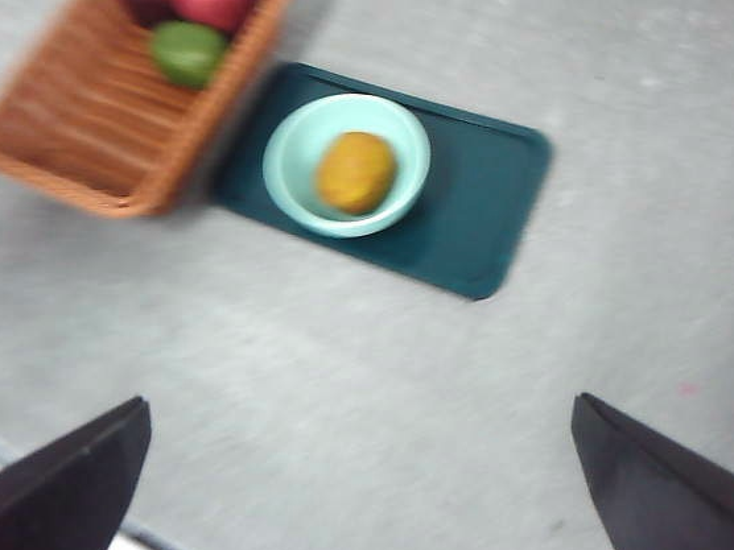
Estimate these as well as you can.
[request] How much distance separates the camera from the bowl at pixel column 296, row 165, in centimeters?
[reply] The camera is 48.1 cm from the bowl at pixel column 296, row 165.
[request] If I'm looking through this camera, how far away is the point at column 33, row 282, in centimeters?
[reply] 51.2 cm, roughly.
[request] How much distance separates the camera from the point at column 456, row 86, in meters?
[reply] Its depth is about 0.540 m.
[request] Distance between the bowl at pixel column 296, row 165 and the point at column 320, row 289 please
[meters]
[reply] About 0.103 m.
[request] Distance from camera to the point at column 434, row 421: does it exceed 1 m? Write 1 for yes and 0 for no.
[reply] 0
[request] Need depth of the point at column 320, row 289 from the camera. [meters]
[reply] I'd estimate 0.481 m.
